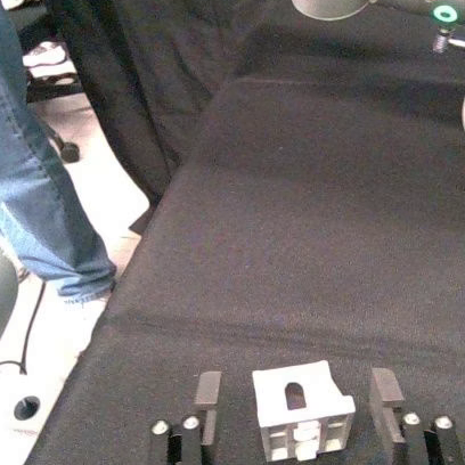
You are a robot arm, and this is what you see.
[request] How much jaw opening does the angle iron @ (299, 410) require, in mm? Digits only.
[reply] 35
